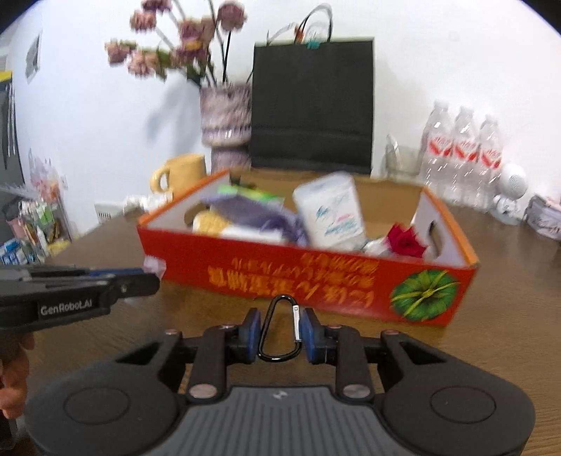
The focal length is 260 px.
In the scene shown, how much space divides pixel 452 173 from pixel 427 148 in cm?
7.9

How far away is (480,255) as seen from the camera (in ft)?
1.017

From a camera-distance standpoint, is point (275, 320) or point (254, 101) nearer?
point (275, 320)

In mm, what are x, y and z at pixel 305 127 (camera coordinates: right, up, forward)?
(47, 248, 472)

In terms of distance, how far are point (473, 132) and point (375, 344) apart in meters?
0.567

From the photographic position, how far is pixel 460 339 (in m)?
0.191

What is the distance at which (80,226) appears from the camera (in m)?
1.250

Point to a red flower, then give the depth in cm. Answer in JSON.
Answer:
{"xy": [407, 242], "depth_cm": 25.4}

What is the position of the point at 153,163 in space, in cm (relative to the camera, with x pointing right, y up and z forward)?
(-45.1, 31.4, 80.5)

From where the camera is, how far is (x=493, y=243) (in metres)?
0.340

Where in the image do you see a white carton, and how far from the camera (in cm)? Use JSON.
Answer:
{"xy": [330, 214], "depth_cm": 26.9}

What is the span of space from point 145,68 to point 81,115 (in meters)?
0.815

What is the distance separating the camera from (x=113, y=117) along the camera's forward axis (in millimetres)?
763

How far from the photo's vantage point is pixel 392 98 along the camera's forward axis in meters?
0.468

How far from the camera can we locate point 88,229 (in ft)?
3.983

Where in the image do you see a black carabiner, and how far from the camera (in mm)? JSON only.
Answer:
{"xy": [281, 332], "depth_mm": 218}

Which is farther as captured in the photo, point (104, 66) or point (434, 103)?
point (104, 66)

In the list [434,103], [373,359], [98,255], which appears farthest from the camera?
[434,103]

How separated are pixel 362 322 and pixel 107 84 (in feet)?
3.781

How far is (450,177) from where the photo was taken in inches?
18.22
